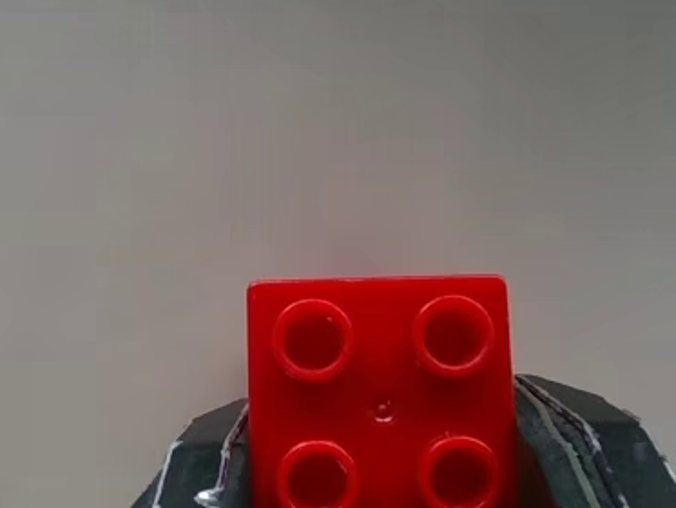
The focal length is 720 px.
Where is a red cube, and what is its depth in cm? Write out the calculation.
Location: (383, 430)
Endpoints: (248, 414), (514, 406)
Apparent size = sqrt((514 - 248)^2 + (414 - 406)^2) = 266 px
Real size ≈ 3.1 cm
Depth = focal length * real size / apparent size = 720 * 3.1 / 266 = 8.4 cm
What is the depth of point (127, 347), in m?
0.111
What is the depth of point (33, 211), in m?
0.113
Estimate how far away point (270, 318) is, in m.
0.083
